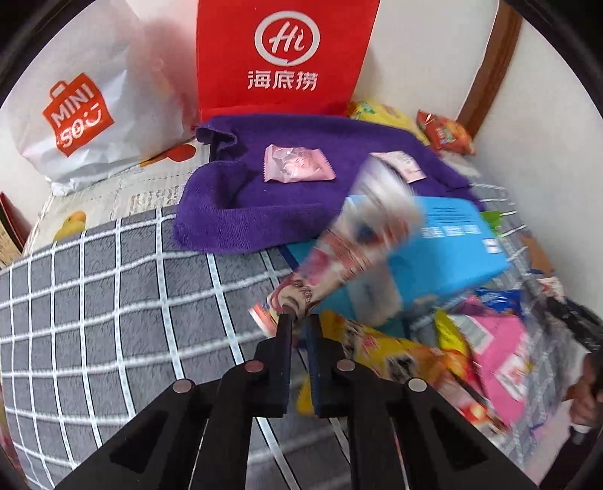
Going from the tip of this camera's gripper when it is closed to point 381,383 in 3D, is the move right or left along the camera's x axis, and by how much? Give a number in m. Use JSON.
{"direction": "right", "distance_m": 0.029}

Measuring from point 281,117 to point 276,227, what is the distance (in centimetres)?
20.9

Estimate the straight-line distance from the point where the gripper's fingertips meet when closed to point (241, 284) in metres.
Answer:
0.06

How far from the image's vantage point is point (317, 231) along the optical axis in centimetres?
18.4

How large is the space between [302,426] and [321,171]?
227 mm

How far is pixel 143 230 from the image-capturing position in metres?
0.17

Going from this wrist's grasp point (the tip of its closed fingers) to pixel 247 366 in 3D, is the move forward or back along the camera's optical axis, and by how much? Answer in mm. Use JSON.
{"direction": "back", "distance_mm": 54}

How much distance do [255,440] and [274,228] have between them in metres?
0.14

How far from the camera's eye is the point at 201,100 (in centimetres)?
23.1

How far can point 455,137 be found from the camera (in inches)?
16.19

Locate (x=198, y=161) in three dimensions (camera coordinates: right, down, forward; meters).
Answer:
(-0.122, -0.124, 0.251)

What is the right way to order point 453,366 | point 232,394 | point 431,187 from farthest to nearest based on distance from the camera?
point 431,187, point 453,366, point 232,394

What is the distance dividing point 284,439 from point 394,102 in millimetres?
602

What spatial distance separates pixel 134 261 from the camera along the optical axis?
6.12 inches

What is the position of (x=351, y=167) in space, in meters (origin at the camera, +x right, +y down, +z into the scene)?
(0.069, -0.118, 0.272)

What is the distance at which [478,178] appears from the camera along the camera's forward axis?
0.35 meters

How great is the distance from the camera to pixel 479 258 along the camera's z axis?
0.14 meters

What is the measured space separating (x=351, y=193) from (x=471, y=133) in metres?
0.60

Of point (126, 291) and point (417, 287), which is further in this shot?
point (126, 291)

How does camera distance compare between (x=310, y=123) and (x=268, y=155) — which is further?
(x=310, y=123)

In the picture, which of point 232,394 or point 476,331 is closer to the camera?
point 232,394

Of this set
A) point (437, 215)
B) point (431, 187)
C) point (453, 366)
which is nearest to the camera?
point (453, 366)

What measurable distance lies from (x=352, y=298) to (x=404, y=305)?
52 mm

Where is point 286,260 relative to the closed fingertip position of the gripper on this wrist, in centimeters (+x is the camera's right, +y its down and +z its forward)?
(-0.8, -3.6, 5.1)

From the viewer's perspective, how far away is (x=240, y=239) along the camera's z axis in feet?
0.54

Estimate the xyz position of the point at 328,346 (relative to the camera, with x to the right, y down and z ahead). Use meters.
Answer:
(0.013, 0.035, 0.091)

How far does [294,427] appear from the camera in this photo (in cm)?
11.5
